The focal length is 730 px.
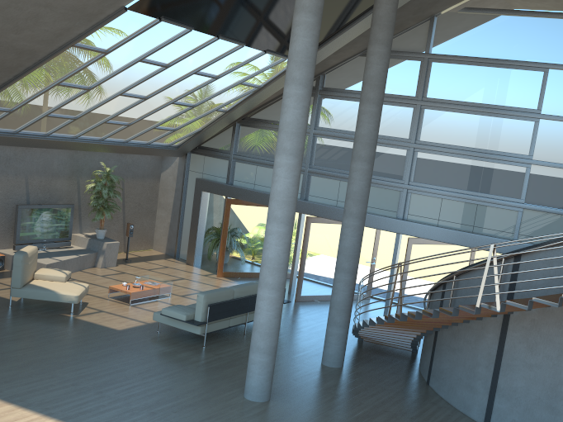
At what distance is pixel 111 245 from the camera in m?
17.6

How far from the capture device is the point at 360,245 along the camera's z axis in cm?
1202

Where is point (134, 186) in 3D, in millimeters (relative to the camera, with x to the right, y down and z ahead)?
(-3881, -646, 19705)

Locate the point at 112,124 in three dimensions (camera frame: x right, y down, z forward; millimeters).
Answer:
(-3583, -1833, 15889)

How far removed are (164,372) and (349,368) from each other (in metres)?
3.18

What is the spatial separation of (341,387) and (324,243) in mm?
5957

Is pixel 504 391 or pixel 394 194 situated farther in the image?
pixel 394 194

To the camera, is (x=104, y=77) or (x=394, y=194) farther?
(x=394, y=194)

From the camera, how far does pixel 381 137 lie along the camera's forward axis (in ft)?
52.3

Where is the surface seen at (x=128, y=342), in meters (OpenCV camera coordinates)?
(-2.53, 2.17, 12.14)

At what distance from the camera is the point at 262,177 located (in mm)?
17899

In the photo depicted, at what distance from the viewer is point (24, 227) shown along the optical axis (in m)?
16.4

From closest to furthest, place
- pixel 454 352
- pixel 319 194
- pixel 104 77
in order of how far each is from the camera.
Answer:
pixel 454 352
pixel 104 77
pixel 319 194

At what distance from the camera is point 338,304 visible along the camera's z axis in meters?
12.1

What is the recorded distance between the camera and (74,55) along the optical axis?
482 inches

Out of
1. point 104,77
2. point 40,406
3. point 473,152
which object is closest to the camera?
point 40,406

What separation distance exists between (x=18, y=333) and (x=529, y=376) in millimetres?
7916

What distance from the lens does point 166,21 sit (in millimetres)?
11895

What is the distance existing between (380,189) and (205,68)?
4556mm

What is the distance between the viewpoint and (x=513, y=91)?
47.5ft

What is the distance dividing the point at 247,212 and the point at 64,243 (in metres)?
4.38

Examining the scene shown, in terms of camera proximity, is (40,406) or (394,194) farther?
(394,194)

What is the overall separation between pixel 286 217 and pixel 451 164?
636 centimetres
